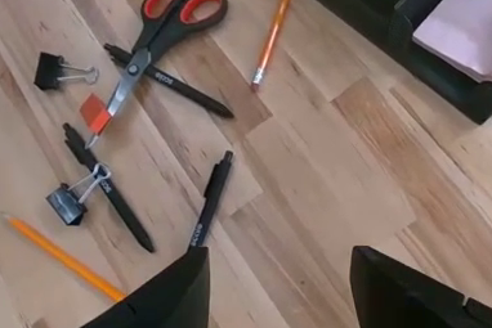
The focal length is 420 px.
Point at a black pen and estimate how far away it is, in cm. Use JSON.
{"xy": [215, 188], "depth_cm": 33.6}
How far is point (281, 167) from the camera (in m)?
0.34
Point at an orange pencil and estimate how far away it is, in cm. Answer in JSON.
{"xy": [72, 264], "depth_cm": 34.0}
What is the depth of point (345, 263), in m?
0.31
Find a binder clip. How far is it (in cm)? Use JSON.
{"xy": [52, 67], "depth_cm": 37.9}
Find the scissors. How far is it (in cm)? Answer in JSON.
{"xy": [171, 23], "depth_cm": 37.2}
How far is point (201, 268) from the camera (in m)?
0.09
